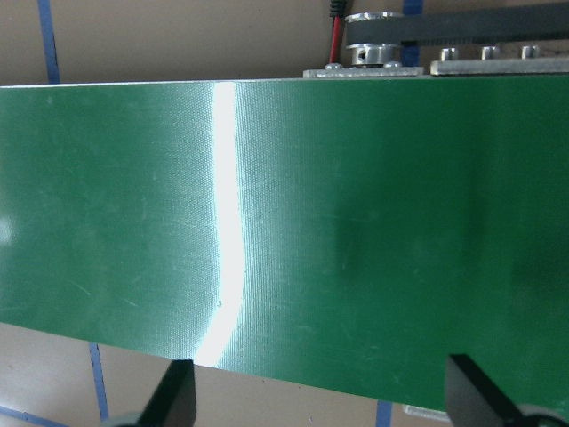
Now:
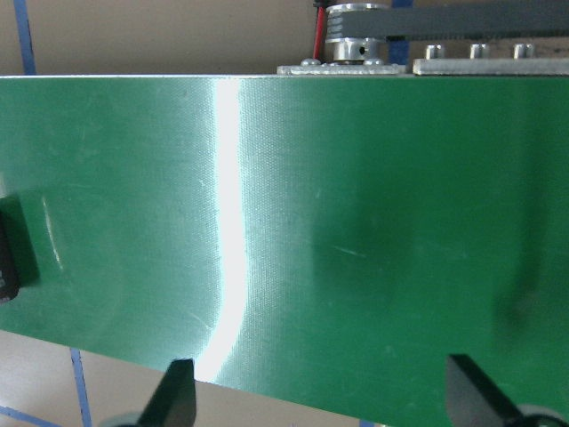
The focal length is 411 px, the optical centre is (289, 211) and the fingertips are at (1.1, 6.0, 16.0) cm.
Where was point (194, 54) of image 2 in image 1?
[214, 62]
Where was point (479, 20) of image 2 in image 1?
[488, 25]
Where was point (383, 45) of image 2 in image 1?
[398, 50]
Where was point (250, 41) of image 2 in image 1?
[269, 49]
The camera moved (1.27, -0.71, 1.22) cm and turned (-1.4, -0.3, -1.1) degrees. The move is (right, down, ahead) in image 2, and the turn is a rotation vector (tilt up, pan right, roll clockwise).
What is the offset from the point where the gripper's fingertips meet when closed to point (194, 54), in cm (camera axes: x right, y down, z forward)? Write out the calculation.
In image 1: (214, 62)
Lens distortion: small
With the camera's turn undone = (214, 62) rotated by (1.4, 0.3, 1.1) degrees = (219, 49)
Disparity in x = 219 − 194 = 25 px
Pixels from centre = 219 − 289 = -70 px
Depth = (focal length × move right − pixels from centre × move ahead) / disparity = (411 × 1.27 − (-70) × 1.22) / 25 = (521.97 − (-85.4)) / 25 = 607.37 / 25 = 24.3 cm
Right of the camera = (x − centre x) × depth / focal length = (194 − 289) × 24.3 / 411 = -5.6 cm
Down from the camera = (y − centre y) × depth / focal length = (54 − 211) × 24.3 / 411 = -9.3 cm
From the fingertips = (right, down, depth) − fingertips = (-5.6, -9.3, 24.3) − (1.1, 6.0, 16.0) = (-6.7, -15.3, 8.3) cm
Between the fingers? no
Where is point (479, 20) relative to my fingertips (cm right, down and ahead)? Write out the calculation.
In image 1: (488, 25)
Lens distortion: small
With the camera's turn undone = (488, 25) rotated by (1.4, 0.3, 1.1) degrees = (497, 16)
Disparity in x = 497 − 479 = 18 px
Pixels from centre = 497 − 289 = 208 px
Depth = (focal length × move right − pixels from centre × move ahead) / disparity = (411 × 1.27 − 208 × 1.22) / 18 = (521.97 − 253.76) / 18 = 268.21 / 18 = 14.9 cm
Right of the camera = (x − centre x) × depth / focal length = (479 − 289) × 14.9 / 411 = 6.9 cm
Down from the camera = (y − centre y) × depth / focal length = (20 − 211) × 14.9 / 411 = -6.9 cm
From the fingertips = (right, down, depth) − fingertips = (6.9, -6.9, 14.9) − (1.1, 6.0, 16.0) = (5.8, -12.9, -1.1) cm
Between the fingers? no
